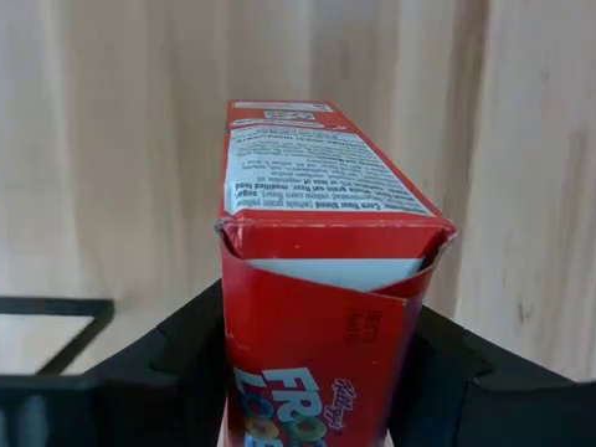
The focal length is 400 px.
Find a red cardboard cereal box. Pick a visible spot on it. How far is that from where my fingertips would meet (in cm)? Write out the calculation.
Where the fingertips would meet: at (303, 297), depth ≈ 11.0 cm
Red cardboard cereal box: at (335, 235), depth ≈ 6.0 cm
Forward = object depth - fingertip depth = 6.0 - 11.0 = -5.0 cm
Right of the fingertips ≈ 0.0 cm
Down from the fingertips ≈ -1.8 cm
Straight-line distance = √(forward² + right² + down²) = √((-5.0)² + 0.0² + (-1.8)²) = 5.3 cm
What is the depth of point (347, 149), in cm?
9.5
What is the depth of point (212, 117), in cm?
21.8
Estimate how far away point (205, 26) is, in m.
0.208
